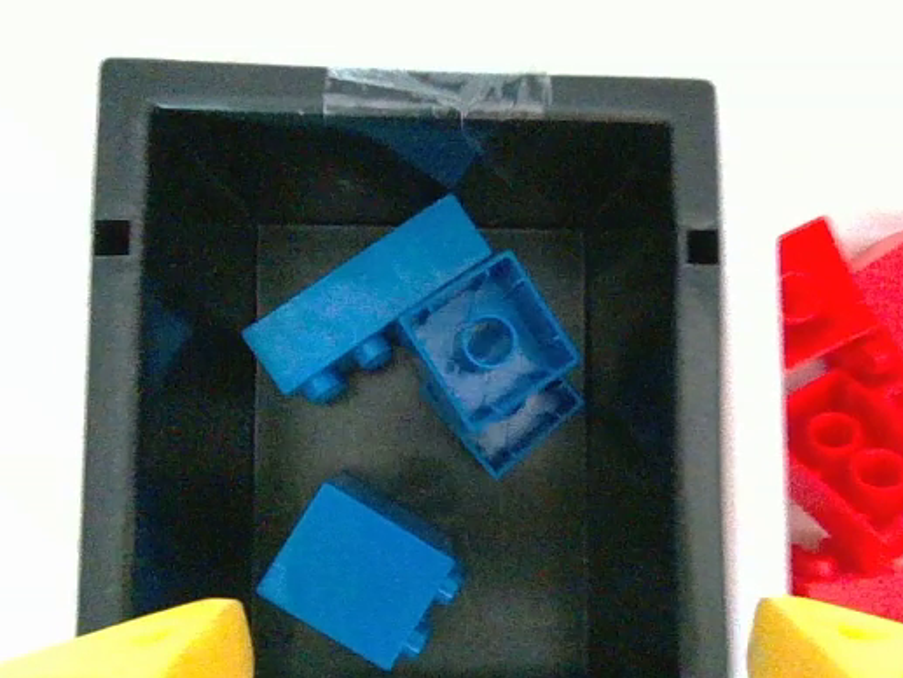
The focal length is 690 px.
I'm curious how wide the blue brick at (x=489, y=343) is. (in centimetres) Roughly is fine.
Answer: 3cm
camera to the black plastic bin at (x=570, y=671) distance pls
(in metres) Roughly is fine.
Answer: Roughly 0.20m.
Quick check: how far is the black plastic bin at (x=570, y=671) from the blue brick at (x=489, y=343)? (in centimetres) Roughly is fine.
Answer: Straight line: 10cm.
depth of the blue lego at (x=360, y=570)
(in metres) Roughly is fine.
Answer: The camera is 0.17m from the blue lego at (x=360, y=570).
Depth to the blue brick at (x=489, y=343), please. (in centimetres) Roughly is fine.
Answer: Estimated at 17cm.
